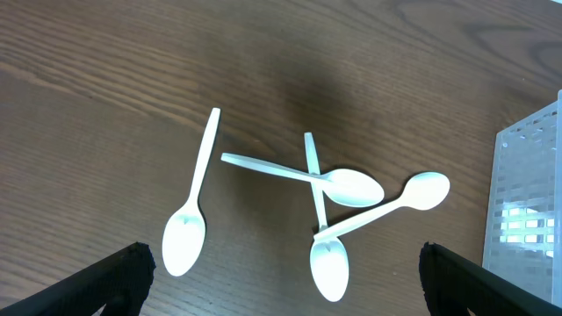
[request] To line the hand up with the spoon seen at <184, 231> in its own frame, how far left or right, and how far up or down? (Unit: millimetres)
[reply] Left by 91 mm; down by 105 mm
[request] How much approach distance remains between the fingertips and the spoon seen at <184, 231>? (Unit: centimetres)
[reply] 13.7 cm
